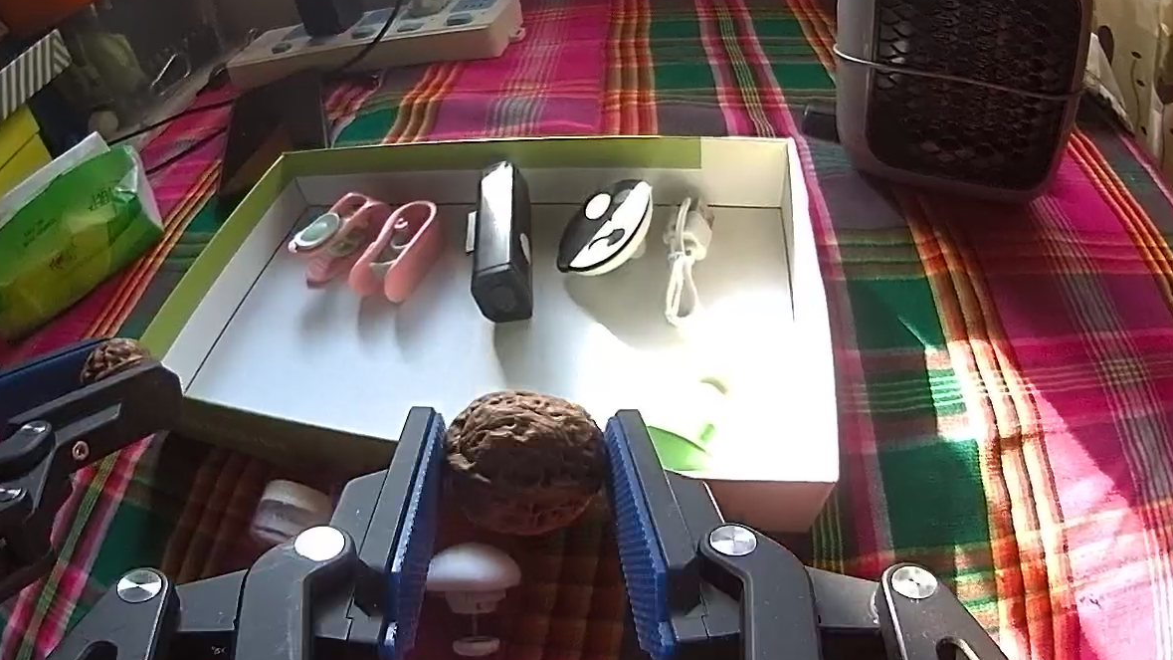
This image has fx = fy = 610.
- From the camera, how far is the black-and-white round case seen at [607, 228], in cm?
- about 23.0 cm
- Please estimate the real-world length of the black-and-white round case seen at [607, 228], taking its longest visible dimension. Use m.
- about 0.046 m
